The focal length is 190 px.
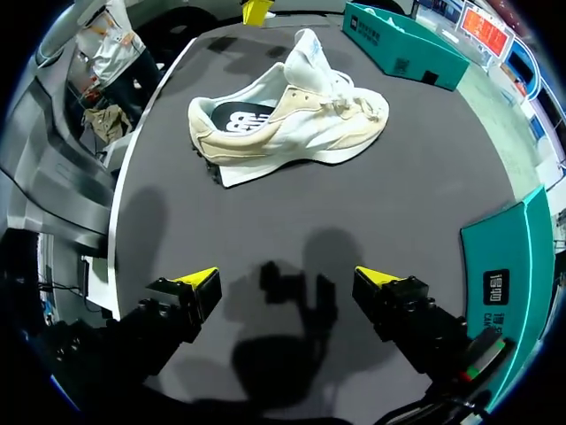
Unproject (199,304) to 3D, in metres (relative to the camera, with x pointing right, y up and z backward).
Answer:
(-0.044, -0.050, -0.077)

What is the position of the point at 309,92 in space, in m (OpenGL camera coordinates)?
(0.023, 0.111, -0.164)

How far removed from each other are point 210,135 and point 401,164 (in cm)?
27.3

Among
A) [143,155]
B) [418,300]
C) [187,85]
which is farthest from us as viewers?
[187,85]

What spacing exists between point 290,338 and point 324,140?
0.800 feet

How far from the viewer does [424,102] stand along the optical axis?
30.7cm

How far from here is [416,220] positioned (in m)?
0.22

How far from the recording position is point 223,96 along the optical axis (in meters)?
0.33

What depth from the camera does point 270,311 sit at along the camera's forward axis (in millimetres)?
199

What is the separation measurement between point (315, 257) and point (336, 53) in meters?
0.52

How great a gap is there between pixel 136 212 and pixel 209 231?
16.5 cm

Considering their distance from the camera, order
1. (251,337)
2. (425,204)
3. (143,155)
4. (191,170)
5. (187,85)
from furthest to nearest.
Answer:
(187,85), (143,155), (191,170), (425,204), (251,337)

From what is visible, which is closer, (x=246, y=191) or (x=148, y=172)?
(x=246, y=191)

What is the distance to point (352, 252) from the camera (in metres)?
0.22

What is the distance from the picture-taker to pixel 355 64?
1.175 feet

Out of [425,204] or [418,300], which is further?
[425,204]

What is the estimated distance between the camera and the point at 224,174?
9.51 inches

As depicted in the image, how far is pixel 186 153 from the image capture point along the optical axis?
286 millimetres

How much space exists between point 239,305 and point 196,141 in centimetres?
20.2

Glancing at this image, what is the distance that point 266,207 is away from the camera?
24.3 cm

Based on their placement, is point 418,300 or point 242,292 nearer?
point 418,300

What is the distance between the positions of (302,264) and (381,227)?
114 mm

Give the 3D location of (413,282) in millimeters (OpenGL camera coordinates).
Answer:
(61, -38, -69)
